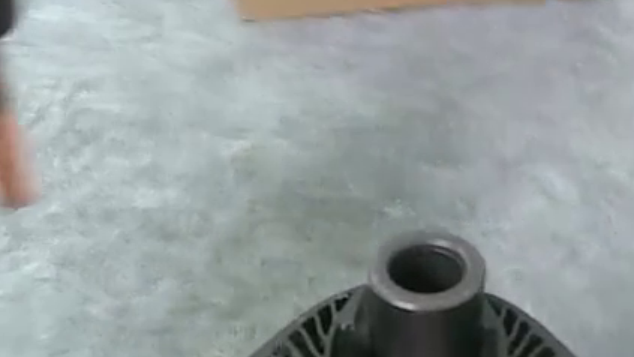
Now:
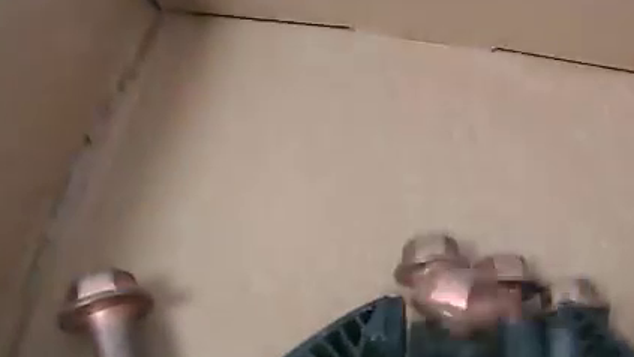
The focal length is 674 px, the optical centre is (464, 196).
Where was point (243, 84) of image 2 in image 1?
out of view
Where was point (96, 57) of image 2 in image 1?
out of view
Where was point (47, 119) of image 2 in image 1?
out of view
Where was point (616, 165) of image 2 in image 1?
out of view
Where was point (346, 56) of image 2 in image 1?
out of view
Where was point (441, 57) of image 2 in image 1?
out of view
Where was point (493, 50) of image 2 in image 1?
out of view
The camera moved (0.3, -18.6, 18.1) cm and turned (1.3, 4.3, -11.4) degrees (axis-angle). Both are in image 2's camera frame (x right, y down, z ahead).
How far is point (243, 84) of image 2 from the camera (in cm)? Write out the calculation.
Match in image 1: out of view, so can't triangulate
Estimated depth: about 21.8 cm
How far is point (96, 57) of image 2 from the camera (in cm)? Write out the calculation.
Match in image 1: out of view, so can't triangulate
Estimated depth: about 19.3 cm
